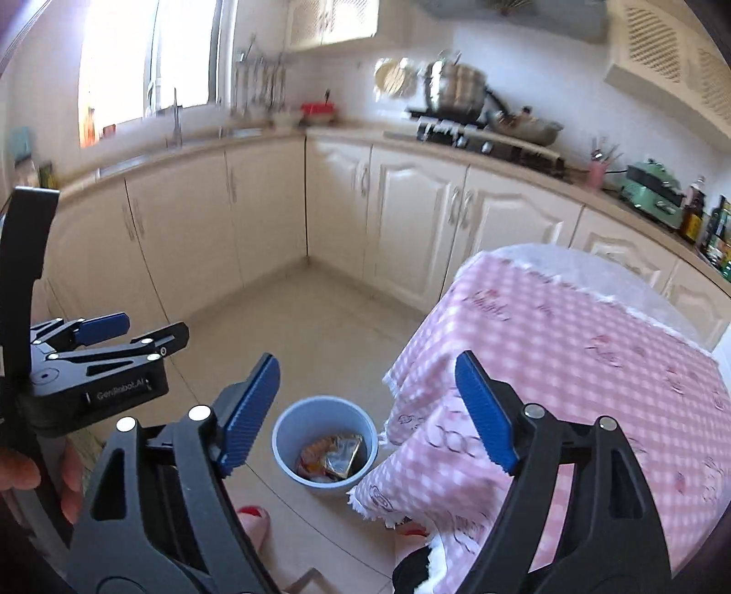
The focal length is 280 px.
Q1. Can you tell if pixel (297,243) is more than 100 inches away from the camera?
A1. no

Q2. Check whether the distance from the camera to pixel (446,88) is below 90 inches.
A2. yes

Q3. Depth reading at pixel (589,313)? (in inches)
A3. 11.4 inches

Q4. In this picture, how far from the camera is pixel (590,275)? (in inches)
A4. 14.6 inches

